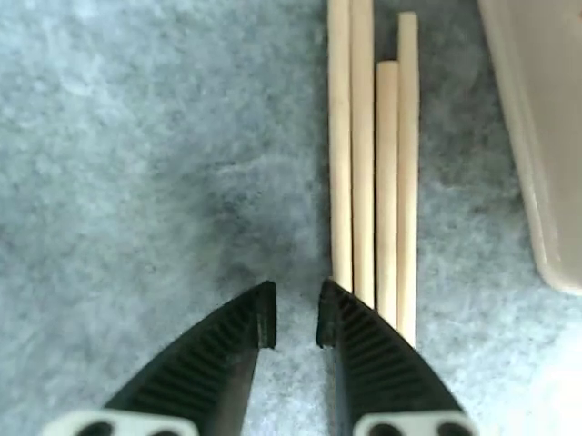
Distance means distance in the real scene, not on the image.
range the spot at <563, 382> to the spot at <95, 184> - 17 centimeters.
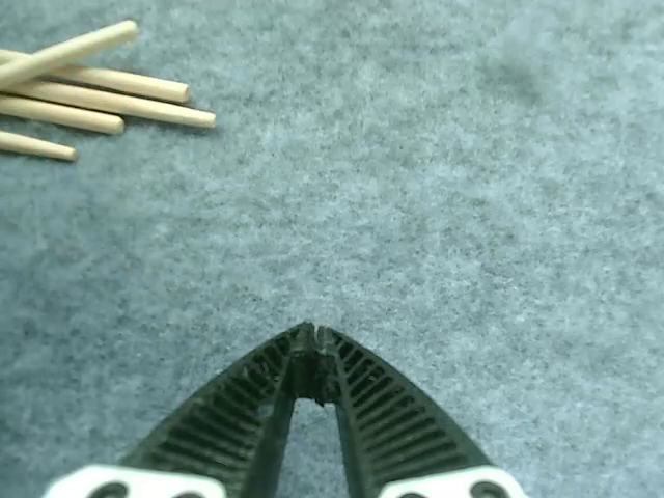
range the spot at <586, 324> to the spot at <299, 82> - 12 centimeters.
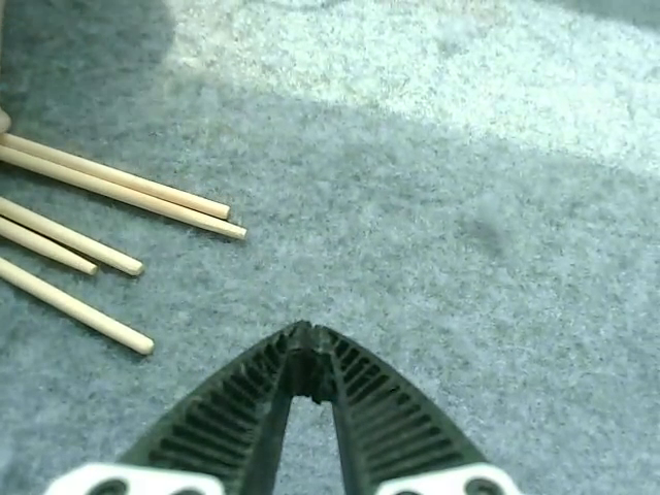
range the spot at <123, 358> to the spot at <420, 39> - 20 centimeters.
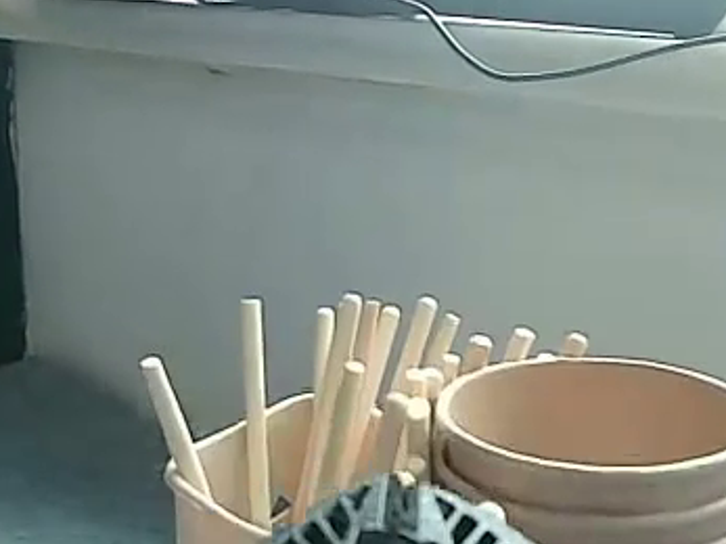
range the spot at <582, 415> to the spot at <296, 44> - 33 centimeters.
